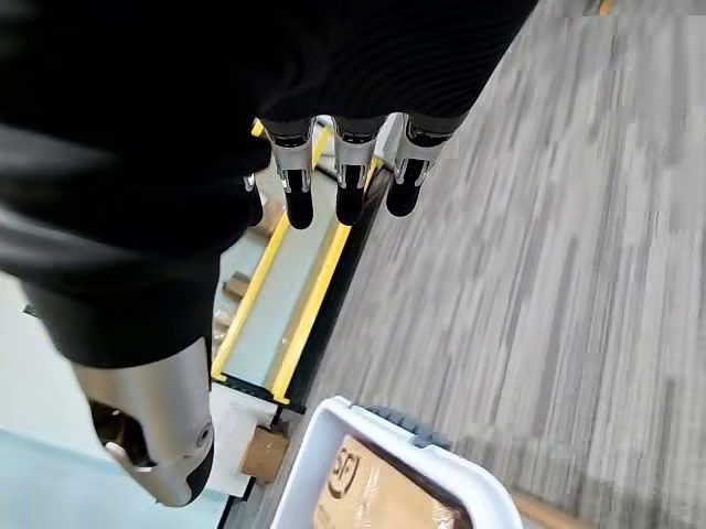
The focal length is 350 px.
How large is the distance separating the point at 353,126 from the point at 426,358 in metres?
0.988

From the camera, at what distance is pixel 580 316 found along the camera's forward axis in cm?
67.2

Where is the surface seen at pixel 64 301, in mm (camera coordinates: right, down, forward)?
(-41, 3, 53)

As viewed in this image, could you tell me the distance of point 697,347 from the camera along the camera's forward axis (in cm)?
49.5

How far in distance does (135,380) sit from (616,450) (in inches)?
28.12

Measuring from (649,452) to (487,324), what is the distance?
40.8 cm

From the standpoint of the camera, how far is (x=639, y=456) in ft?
1.672

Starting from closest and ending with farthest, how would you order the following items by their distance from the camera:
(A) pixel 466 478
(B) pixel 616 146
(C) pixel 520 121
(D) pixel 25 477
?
(A) pixel 466 478
(B) pixel 616 146
(C) pixel 520 121
(D) pixel 25 477

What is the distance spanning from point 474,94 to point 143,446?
0.107m

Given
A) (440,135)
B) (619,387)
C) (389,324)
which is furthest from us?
(389,324)

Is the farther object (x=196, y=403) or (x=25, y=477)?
(x=25, y=477)

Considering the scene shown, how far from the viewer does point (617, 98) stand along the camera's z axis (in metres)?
0.773

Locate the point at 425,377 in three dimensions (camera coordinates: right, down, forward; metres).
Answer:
(0.258, 0.279, 1.011)

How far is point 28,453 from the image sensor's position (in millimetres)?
1758

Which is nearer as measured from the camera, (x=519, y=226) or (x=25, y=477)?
(x=519, y=226)

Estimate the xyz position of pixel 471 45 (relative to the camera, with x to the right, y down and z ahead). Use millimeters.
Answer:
(26, -45, 66)

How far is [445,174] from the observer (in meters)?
1.305

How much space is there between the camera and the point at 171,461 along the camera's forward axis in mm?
77

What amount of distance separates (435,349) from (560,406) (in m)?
0.391

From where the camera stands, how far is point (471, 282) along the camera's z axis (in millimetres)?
978

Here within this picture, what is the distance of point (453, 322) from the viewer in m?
0.983

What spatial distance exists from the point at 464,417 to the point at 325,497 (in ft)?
1.606
